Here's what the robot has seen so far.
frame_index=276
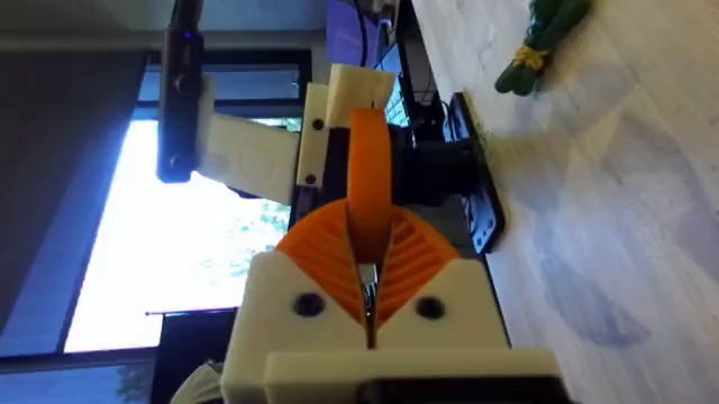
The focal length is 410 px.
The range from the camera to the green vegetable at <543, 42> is 0.3 m.
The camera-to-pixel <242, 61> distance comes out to 3.3 m.
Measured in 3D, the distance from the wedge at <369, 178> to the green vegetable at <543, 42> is 0.2 m.
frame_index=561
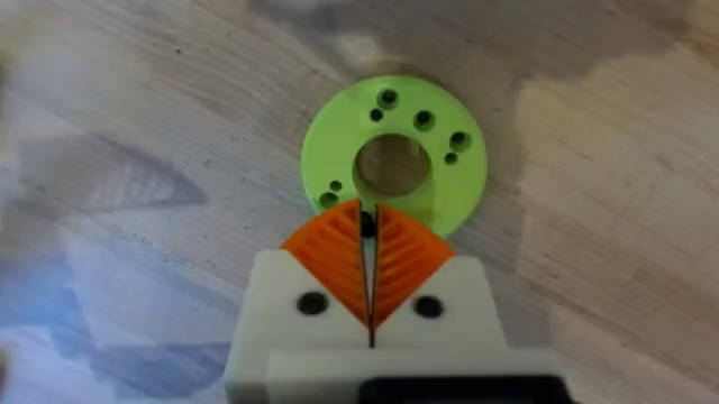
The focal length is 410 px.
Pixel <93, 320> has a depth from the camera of 0.3 m.
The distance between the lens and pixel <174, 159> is 0.2 m.
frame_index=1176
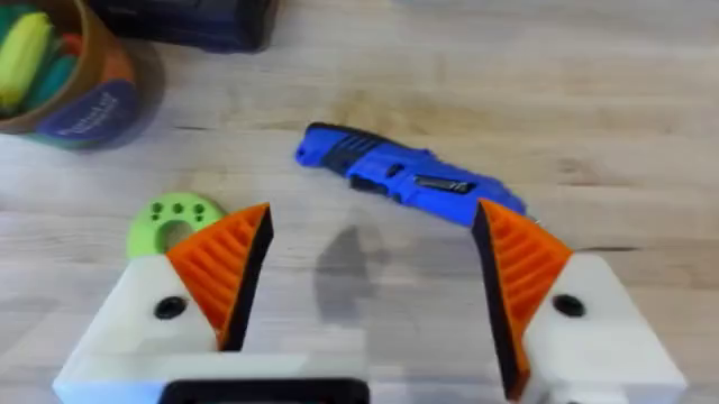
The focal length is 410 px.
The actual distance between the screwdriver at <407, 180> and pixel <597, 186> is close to 0.2 m.
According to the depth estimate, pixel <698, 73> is 0.4 m from the camera.
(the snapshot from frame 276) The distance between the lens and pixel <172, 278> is 2.4 m.
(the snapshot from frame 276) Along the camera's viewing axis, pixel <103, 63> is 3.1 m out.
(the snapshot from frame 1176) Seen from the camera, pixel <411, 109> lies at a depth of 0.4 m.
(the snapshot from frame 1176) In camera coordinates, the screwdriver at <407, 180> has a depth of 0.3 m.
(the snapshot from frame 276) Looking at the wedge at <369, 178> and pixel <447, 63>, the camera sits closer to the wedge at <369, 178>.
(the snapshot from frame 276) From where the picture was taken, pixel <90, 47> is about 3.2 m away.
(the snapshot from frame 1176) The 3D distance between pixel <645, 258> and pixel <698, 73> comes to 0.2 m.
